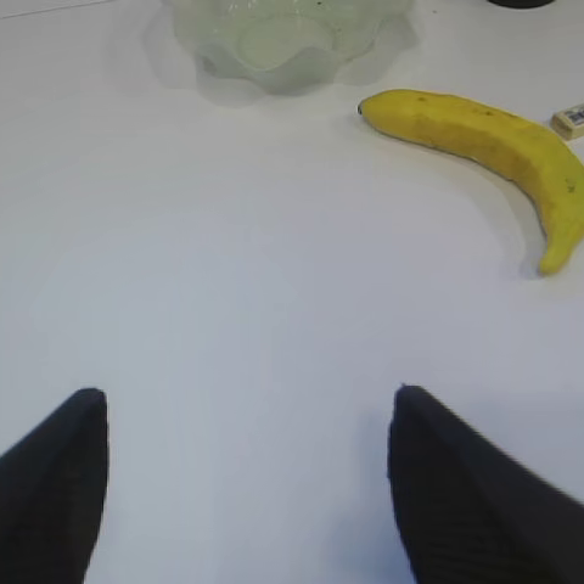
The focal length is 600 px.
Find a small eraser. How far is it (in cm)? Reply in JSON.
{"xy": [579, 117], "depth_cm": 45.7}
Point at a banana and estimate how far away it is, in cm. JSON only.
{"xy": [492, 144], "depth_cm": 42.9}
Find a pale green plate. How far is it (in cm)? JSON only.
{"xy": [285, 37], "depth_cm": 57.3}
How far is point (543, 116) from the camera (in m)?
0.48
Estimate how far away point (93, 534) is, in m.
0.11
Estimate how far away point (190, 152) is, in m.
0.49
